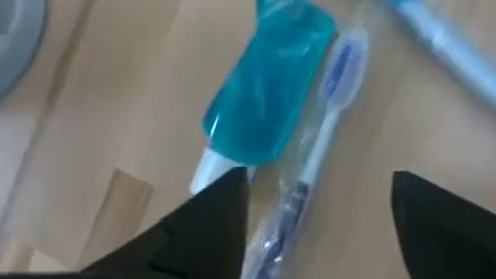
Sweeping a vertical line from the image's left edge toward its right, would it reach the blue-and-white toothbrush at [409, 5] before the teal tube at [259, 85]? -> No
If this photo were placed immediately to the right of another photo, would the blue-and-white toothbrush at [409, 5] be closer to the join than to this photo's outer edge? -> No
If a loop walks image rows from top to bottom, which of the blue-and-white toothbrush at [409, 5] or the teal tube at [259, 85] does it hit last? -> The teal tube
